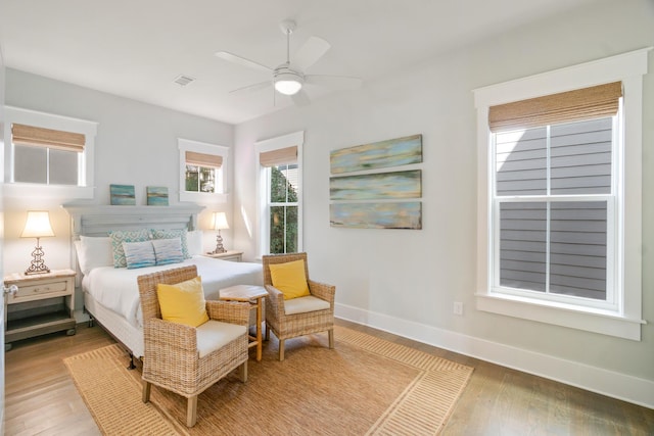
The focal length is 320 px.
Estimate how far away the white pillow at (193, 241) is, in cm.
456.6
